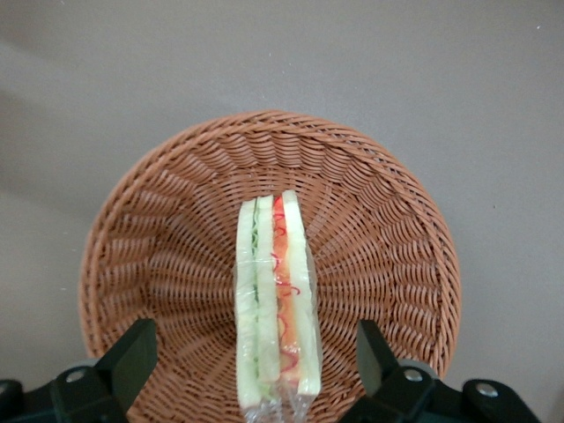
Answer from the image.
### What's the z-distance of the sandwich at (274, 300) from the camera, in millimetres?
From where the picture was taken, the sandwich at (274, 300) is about 214 mm away.

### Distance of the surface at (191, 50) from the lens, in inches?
In camera coordinates, the surface at (191, 50) has a depth of 11.8 in.

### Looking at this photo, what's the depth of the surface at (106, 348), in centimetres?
The surface at (106, 348) lies at roughly 27.0 cm from the camera.

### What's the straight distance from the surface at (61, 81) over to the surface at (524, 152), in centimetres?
The estimated distance from the surface at (524, 152) to the surface at (61, 81) is 41.9 cm.

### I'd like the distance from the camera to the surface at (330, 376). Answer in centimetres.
The distance from the camera to the surface at (330, 376) is 30.7 cm.

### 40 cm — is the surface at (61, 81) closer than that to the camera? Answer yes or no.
yes

